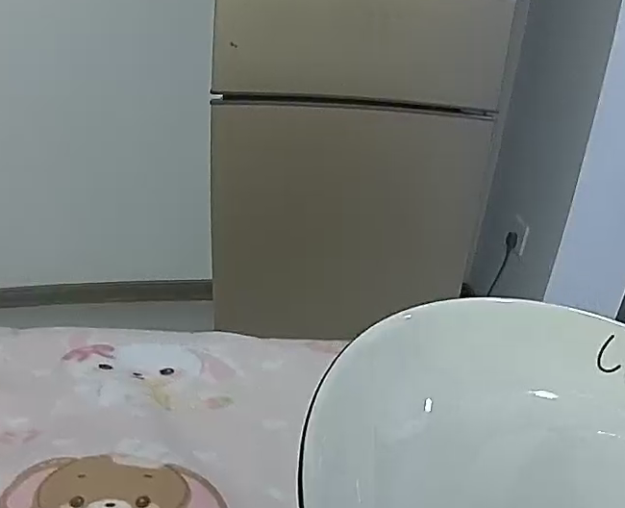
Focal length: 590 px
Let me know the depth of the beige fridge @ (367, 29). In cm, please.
98.4 centimetres.
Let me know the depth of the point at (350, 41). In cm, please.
99.4 centimetres.
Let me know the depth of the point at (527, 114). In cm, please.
147.7 centimetres.
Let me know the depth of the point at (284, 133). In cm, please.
105.7 centimetres.
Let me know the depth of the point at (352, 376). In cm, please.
14.8 centimetres.
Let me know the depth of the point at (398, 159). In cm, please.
109.5 centimetres.
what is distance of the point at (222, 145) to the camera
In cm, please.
106.4 centimetres.
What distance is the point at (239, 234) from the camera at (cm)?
114.4 centimetres.
